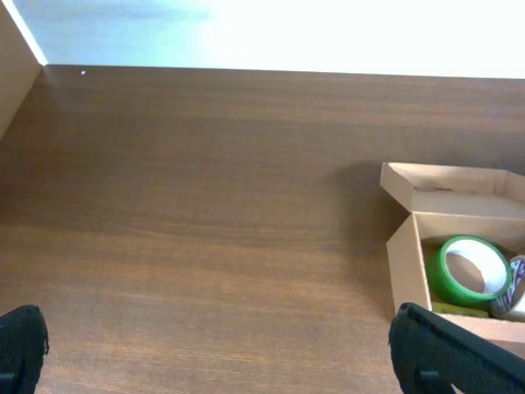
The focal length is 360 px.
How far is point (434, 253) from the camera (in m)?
0.541
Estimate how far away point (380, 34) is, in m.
0.686
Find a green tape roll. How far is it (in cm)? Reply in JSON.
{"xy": [468, 246], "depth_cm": 51.1}
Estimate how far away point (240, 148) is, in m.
0.675
